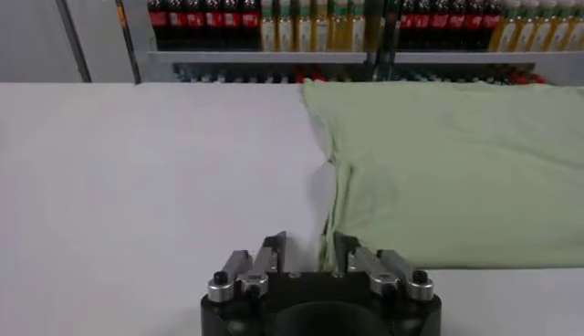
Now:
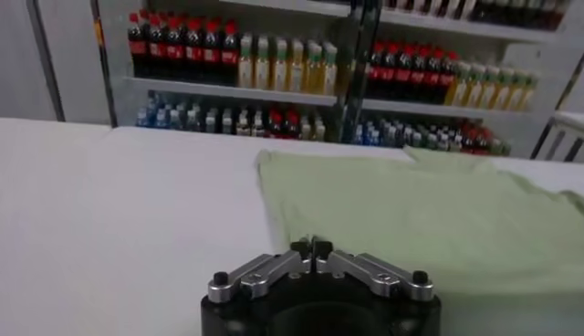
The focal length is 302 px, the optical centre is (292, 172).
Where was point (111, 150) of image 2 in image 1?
[137, 104]
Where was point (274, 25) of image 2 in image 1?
out of view
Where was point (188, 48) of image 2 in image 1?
[208, 14]
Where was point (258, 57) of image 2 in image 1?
[280, 17]
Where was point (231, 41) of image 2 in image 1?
[251, 2]
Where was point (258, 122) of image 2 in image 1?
hidden
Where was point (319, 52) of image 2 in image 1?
[345, 4]
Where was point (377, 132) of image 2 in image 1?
hidden
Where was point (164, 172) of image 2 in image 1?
[191, 120]
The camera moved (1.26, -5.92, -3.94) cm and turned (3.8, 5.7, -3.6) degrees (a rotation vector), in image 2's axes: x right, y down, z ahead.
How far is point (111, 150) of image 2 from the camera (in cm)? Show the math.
In image 1: (137, 104)
Lens distortion: small
Without the rotation = (137, 104) rotated by (-3.8, -5.7, 3.6) degrees = (104, 111)
Disparity in y = 111 - 150 = -39 px
Pixels from centre = 111 - 172 = -61 px
Depth = (focal length × move down - pixels from centre × move ahead) / disparity = (302 × (-5.92) - (-61) × (-3.94)) / (-39) = (-1787.84 - 240.34) / (-39) = -2028.18 / (-39) = 52.0 cm
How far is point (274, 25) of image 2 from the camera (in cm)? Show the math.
In image 1: out of view, so can't triangulate
Estimated depth ≈ 146.2 cm
